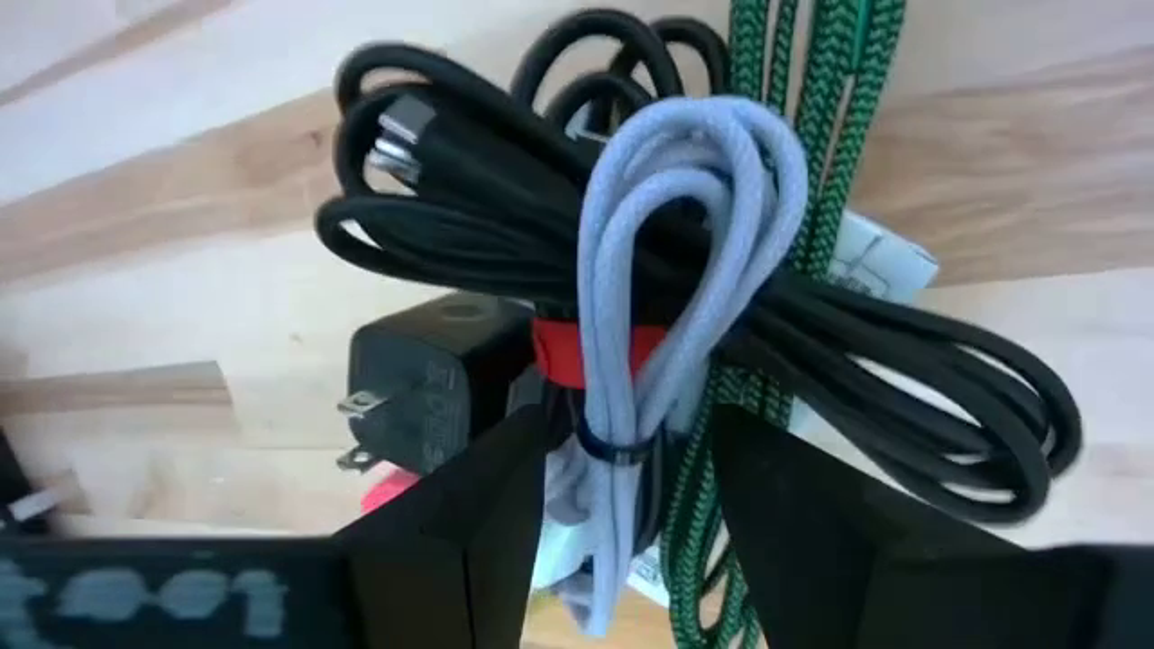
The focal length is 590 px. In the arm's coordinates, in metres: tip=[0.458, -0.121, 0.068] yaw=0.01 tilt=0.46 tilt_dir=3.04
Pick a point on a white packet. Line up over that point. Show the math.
White packet: pixel (884, 262)
Going straight down, the gripper lands at: (635, 431)
Offset right in the picture ≈ 0.038 m
Offset up in the picture ≈ 0.029 m
Picture right, in the arm's axes = (cos(yaw), sin(yaw)) = (cos(0.01), sin(0.01)) = (1.000, 0.010)
Picture up, in the arm's axes = (-sin(yaw), cos(yaw)) = (-0.010, 1.000)
Move = offset right × picture right + offset up × picture up = 0.038 × (1.000, 0.010) + 0.029 × (-0.010, 1.000) = (0.038, 0.029) m
Target = tip + move = (0.458, -0.121) + (0.038, 0.029) = (0.496, -0.092) m
Distance to move = √(0.038² + 0.029²) = 0.048 m
Lined up before the move (within 0.02 m)? 0.048 ≥ 0.02, so no
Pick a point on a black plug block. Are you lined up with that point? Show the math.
Black plug block: pixel (424, 397)
Going straight down, the gripper lands at: (635, 431)
Offset right in the picture ≈ -0.043 m
Offset up in the picture ≈ 0.001 m
Picture right, in the arm's axes = (cos(yaw), sin(yaw)) = (cos(0.01), sin(0.01)) = (1.000, 0.010)
Picture up, in the arm's axes = (-sin(yaw), cos(yaw)) = (-0.010, 1.000)
Move = offset right × picture right + offset up × picture up = -0.043 × (1.000, 0.010) + 0.001 × (-0.010, 1.000) = (-0.043, 0.001) m
Target = tip + move = (0.458, -0.121) + (-0.043, 0.001) = (0.415, -0.120) m
Distance to move = √((-0.043)² + 0.001²) = 0.043 m
Lined up (within 0.02 m)? 0.043 ≥ 0.02, so no
